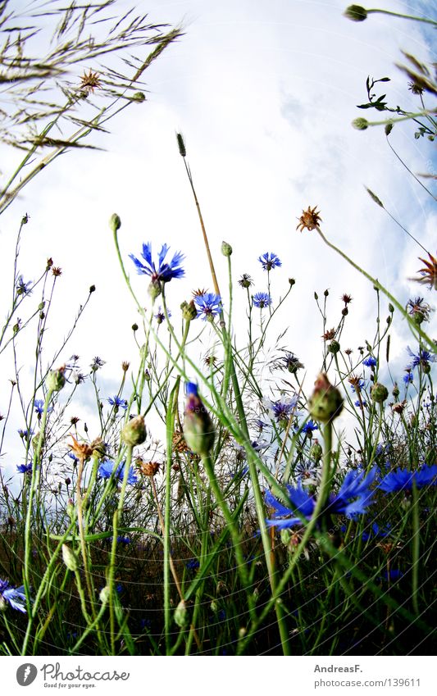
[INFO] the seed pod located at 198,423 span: 22 mm
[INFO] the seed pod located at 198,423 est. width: 9 mm
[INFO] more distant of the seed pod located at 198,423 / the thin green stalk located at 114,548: The thin green stalk
